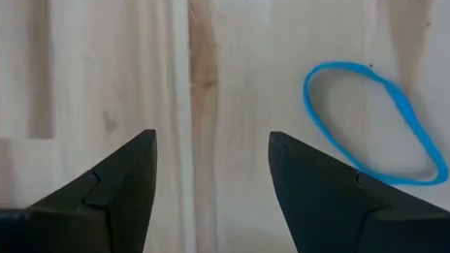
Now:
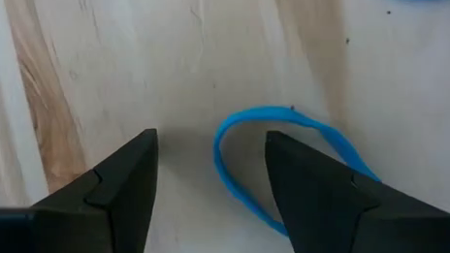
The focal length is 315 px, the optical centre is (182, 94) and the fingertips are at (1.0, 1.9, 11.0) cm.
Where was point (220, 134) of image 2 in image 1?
[310, 75]
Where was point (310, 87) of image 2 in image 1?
[388, 53]
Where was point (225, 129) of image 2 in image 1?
[315, 72]
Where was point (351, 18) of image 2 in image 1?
[436, 9]
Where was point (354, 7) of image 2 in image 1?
out of view
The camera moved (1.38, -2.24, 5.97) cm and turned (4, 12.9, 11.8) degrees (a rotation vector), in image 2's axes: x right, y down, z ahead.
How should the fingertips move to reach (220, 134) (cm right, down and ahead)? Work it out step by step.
In image 1: (310, 75)
Lens distortion: small
With the camera's turn undone = (310, 75) rotated by (-4, -12.9, -11.8) degrees = (229, 80)
Disparity in y = 80 - 134 = -54 px
Pixels from centre = 80 - 94 = -14 px
Depth = (focal length * move down - pixels from centre * move ahead) / disparity = (315 * (-2.24) - (-14) * 5.97) / (-54) = (-705.6 - (-83.58)) / (-54) = -622.02 / (-54) = 11.5 cm
Right of the camera = (x - centre x) * depth / focal length = (220 - 182) * 11.5 / 315 = 1.4 cm
Down from the camera = (y - centre y) * depth / focal length = (134 - 94) * 11.5 / 315 = 1.5 cm
Offset = (right, down, depth) - fingertips = (1.4, 1.5, 11.5) - (1.0, 1.9, 11.0) = (0.4, -0.4, 0.5) cm
Between the fingers? maybe
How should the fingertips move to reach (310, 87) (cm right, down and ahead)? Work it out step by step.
In image 1: (388, 53)
Lens distortion: small
With the camera's turn undone = (388, 53) rotated by (-4, -12.9, -11.8) degrees = (289, 49)
Disparity in y = 49 - 87 = -38 px
Pixels from centre = 49 - 94 = -45 px
Depth = (focal length * move down - pixels from centre * move ahead) / disparity = (315 * (-2.24) - (-45) * 5.97) / (-38) = (-705.6 - (-268.65)) / (-38) = -436.95 / (-38) = 11.5 cm
Right of the camera = (x - centre x) * depth / focal length = (310 - 182) * 11.5 / 315 = 4.7 cm
Down from the camera = (y - centre y) * depth / focal length = (87 - 94) * 11.5 / 315 = -0.3 cm
Offset = (right, down, depth) - fingertips = (4.7, -0.3, 11.5) - (1.0, 1.9, 11.0) = (3.7, -2.2, 0.5) cm
Between the fingers? no
